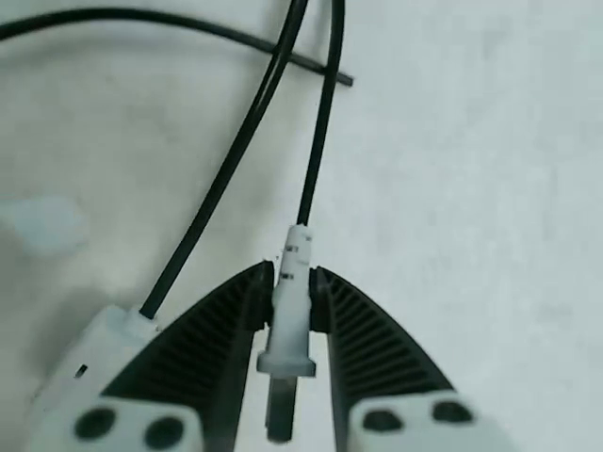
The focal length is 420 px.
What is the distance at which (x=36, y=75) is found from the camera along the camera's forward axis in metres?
0.144

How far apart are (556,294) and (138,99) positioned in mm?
172

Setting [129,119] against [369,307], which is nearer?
[369,307]

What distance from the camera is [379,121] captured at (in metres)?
0.149

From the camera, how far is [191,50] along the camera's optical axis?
0.470 ft

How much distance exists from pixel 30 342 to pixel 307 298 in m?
0.119

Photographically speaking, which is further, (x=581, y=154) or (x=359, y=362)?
(x=581, y=154)

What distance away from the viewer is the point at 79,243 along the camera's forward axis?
0.158m

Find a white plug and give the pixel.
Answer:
[294, 247]

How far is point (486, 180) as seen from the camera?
15.4 cm

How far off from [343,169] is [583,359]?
0.416 ft

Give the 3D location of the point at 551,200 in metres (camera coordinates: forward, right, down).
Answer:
(0.159, 0.090, -0.010)

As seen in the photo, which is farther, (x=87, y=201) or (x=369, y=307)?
(x=87, y=201)

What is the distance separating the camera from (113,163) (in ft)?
0.496

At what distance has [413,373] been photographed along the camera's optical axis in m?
0.089

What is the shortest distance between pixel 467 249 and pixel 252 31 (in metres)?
0.109

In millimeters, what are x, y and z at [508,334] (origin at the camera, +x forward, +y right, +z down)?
(168, 78, 43)

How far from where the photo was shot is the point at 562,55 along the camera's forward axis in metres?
0.148
